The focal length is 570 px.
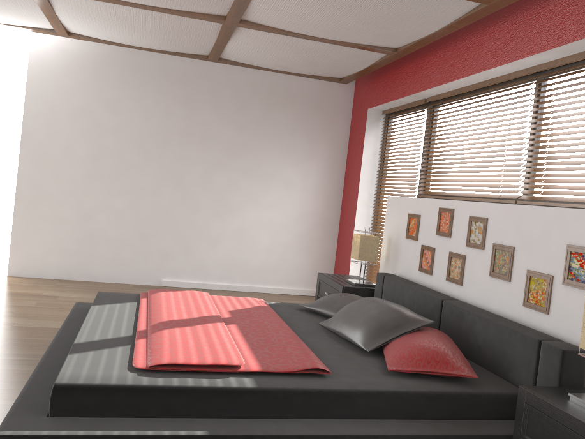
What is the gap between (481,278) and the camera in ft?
11.4

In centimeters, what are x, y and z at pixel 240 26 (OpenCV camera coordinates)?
(-40, -149, 434)

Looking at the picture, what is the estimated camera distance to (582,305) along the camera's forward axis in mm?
2663

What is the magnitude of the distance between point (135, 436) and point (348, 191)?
4499mm

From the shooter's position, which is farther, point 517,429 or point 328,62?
point 328,62

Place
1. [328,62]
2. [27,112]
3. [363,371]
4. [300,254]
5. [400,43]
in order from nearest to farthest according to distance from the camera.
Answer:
[363,371] → [400,43] → [328,62] → [27,112] → [300,254]

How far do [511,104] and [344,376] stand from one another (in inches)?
89.5

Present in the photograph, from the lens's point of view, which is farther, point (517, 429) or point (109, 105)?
point (109, 105)

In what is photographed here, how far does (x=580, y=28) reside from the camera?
2.98 metres

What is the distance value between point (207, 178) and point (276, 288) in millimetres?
1435

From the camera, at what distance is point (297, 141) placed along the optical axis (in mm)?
6281

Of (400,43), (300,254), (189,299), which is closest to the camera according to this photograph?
(189,299)

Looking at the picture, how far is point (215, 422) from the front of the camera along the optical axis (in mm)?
2255

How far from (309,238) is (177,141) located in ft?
5.88

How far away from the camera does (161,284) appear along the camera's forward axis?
19.8 feet

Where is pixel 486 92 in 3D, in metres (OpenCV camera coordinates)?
(1.45, -0.95, 4.19)

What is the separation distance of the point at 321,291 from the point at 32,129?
326cm

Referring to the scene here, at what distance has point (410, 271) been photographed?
4.41m

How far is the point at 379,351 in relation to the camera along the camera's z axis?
3.13 m

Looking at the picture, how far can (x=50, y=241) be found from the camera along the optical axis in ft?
18.8

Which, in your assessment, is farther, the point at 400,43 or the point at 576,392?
the point at 400,43

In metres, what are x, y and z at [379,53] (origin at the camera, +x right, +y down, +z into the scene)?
(0.74, -1.40, 4.75)

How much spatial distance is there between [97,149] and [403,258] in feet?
10.8
